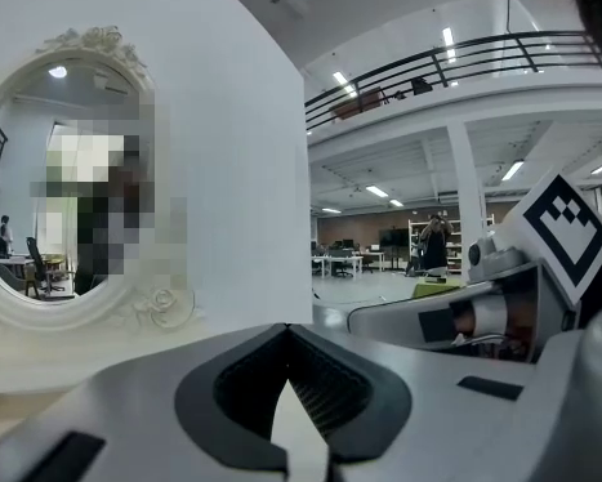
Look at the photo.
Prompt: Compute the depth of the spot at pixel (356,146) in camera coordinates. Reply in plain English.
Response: Roughly 273 centimeters.

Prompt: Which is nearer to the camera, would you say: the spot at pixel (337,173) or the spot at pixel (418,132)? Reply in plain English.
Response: The spot at pixel (418,132) is the nearer one.

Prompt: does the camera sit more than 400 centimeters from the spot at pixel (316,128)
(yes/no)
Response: No

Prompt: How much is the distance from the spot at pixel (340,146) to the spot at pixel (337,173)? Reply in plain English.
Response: Somewhere around 115 centimeters.

